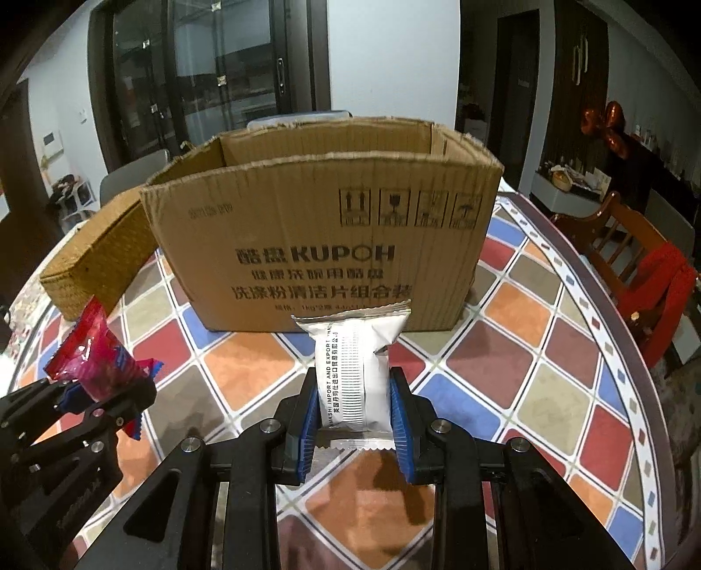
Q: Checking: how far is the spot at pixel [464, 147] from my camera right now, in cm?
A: Its depth is about 17.1 cm.
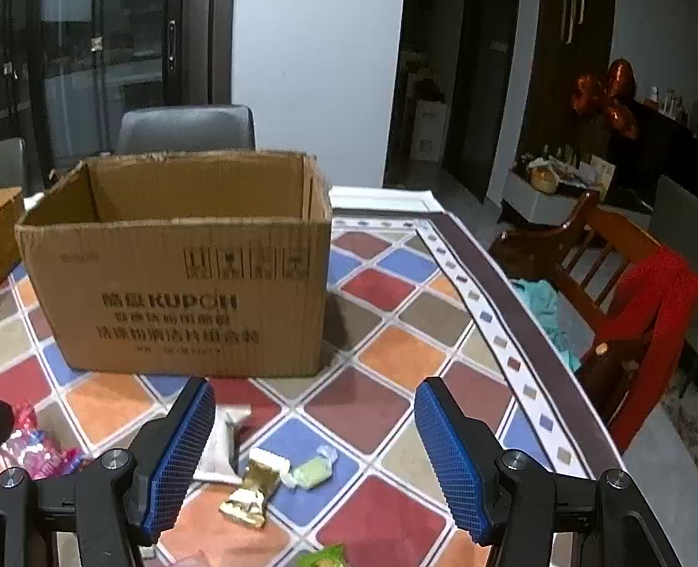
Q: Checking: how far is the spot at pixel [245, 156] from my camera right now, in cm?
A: Its depth is about 33.9 cm.
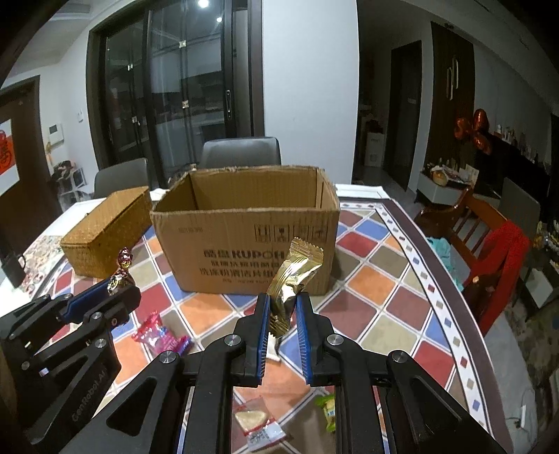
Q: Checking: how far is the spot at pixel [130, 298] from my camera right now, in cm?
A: Its depth is about 12.2 cm.
